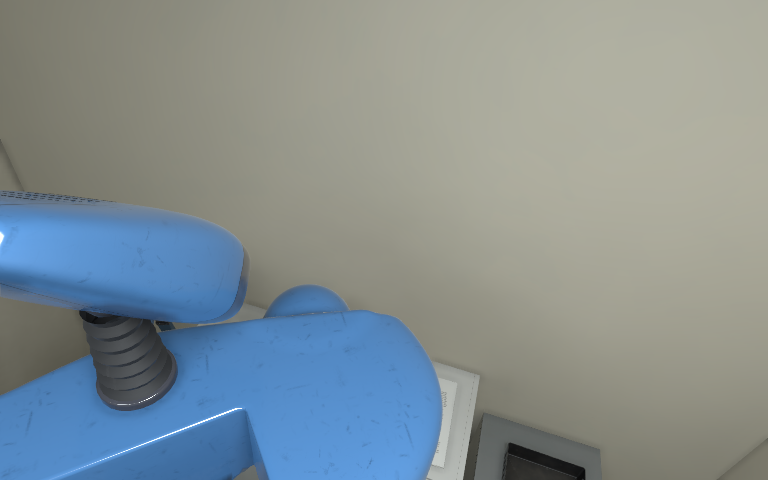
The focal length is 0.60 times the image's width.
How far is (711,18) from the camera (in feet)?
2.79

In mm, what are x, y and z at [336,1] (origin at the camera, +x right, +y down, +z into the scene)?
(-104, -522, 1023)

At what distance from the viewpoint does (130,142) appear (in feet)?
4.76

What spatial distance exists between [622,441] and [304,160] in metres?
1.42

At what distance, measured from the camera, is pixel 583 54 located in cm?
94.4

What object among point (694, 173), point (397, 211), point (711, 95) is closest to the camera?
point (711, 95)

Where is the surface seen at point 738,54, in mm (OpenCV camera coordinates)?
(659, -345, 869)

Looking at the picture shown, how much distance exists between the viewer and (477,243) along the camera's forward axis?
1.29m

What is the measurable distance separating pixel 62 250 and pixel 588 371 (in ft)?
4.94

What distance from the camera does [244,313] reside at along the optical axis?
1.73 metres

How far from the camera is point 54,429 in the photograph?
460mm

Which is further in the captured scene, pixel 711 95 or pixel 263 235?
pixel 263 235

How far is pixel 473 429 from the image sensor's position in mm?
1823

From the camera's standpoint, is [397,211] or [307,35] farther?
[397,211]

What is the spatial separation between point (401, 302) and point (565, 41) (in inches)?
35.12

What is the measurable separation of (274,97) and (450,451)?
112.7 cm

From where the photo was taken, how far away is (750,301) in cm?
115.8

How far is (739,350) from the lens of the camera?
1.25 m

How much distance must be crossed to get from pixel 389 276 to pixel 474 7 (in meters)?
0.80

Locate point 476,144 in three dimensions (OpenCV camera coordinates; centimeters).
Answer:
(22.2, -23.0, 112.4)

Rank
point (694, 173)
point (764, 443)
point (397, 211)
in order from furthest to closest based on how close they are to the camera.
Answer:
point (764, 443) → point (397, 211) → point (694, 173)

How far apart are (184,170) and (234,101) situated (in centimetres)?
33.7

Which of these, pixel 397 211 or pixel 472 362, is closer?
pixel 397 211
